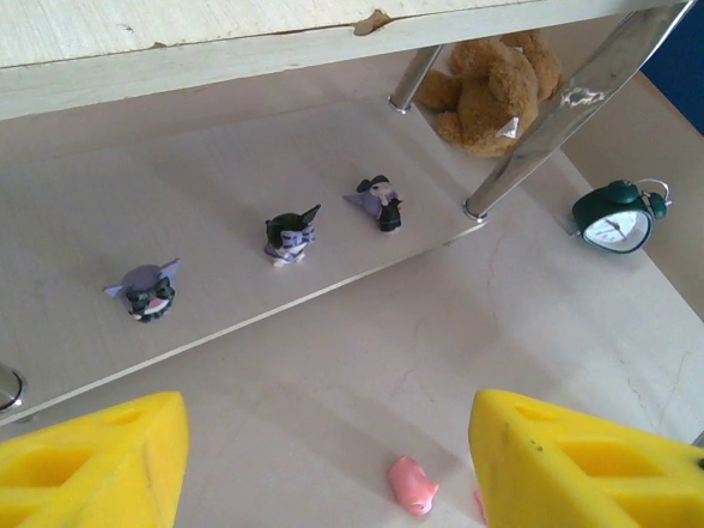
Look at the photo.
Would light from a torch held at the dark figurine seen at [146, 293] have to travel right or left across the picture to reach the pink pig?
right

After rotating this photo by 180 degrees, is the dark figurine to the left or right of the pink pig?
right

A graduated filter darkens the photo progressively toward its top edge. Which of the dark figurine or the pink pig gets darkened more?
the dark figurine

